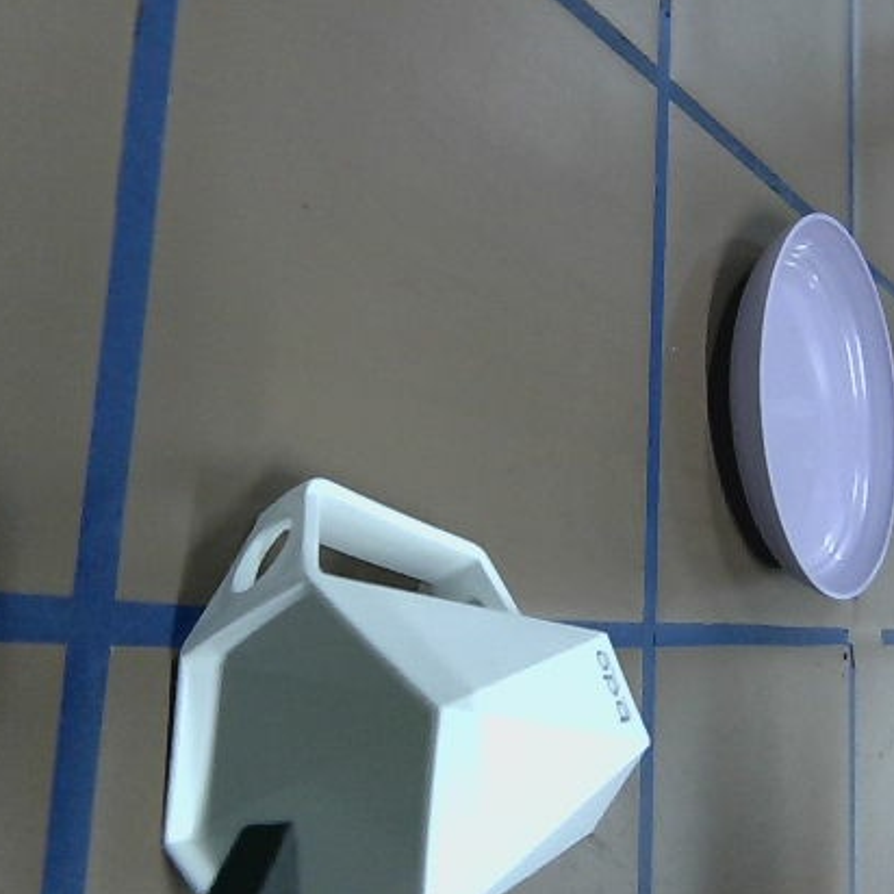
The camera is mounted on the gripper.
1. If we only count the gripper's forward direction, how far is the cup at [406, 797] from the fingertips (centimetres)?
around 3.0 cm
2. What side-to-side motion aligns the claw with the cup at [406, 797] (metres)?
0.036 m left
